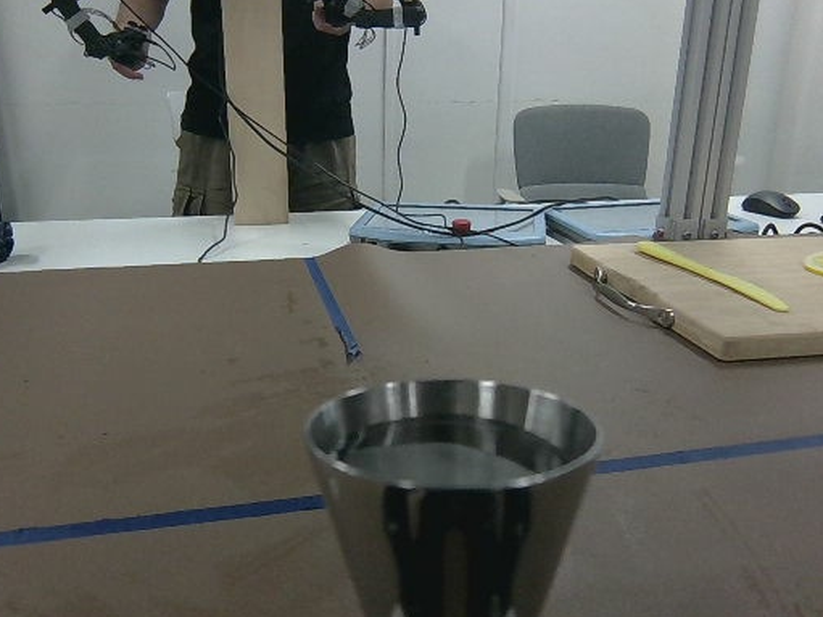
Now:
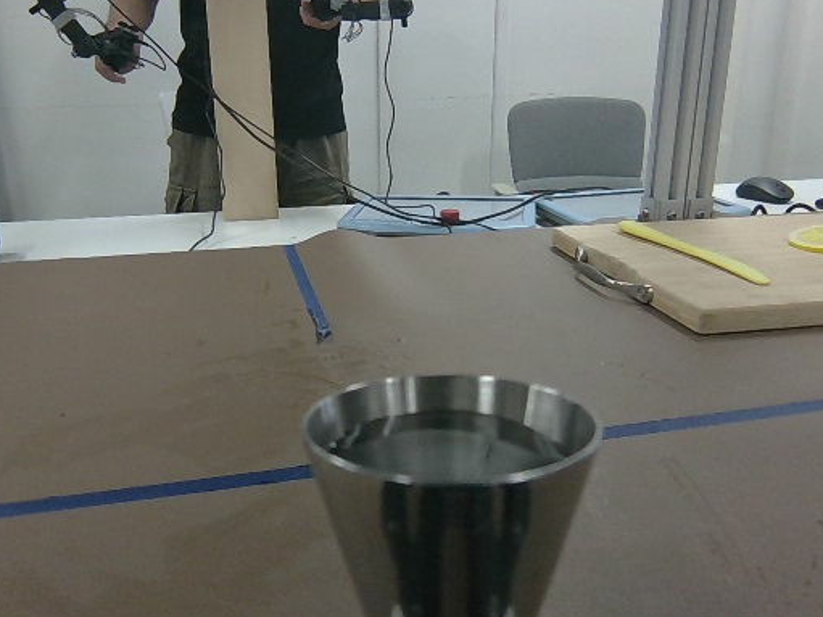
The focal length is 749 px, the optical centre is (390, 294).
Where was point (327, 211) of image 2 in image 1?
[338, 217]
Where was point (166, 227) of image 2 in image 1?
[179, 231]
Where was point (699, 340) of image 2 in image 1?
[723, 368]
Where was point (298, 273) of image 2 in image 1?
[321, 288]
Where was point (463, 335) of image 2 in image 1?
[489, 358]
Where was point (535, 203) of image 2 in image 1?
[544, 214]
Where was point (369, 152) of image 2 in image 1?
[374, 154]
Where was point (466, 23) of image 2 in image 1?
[473, 28]
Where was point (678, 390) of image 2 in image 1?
[705, 419]
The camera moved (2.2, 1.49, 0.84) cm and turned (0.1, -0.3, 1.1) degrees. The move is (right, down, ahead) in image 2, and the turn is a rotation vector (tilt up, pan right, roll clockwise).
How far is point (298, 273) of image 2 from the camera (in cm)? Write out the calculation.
Match in image 1: (321, 288)
Lens distortion: small
Corrected for the turn = (321, 288) rotated by (-0.1, 0.3, -1.1) degrees = (325, 291)
Parallax in x = 325 - 298 = 27 px
Pixels from centre = 325 - 390 = -65 px
Depth = (focal length * move right - pixels from centre * move ahead) / parallax = (749 * 2.2 - (-65) * 0.84) / 27 = (1647.8 - (-54.6)) / 27 = 1702.4 / 27 = 63.1 cm
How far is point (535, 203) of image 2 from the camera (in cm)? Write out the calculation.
Match in image 1: (544, 214)
Lens distortion: small
Corrected for the turn = (544, 214) rotated by (-0.1, 0.3, -1.1) degrees = (547, 212)
Parallax in x = 547 - 535 = 12 px
Pixels from centre = 547 - 390 = 157 px
Depth = (focal length * move right - pixels from centre * move ahead) / parallax = (749 * 2.2 - 157 * 0.84) / 12 = (1647.8 - 131.88) / 12 = 1515.92 / 12 = 126.3 cm
